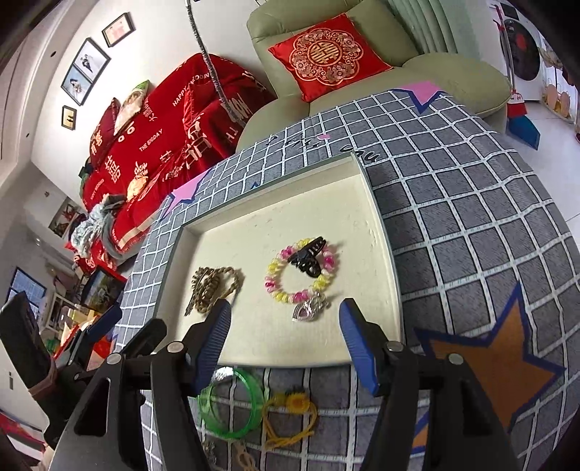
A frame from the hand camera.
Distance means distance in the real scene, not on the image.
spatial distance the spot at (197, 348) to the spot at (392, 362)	7.5cm
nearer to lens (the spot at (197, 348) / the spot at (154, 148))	The spot at (197, 348)
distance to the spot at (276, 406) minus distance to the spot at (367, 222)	-5.3cm
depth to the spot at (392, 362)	6.9cm
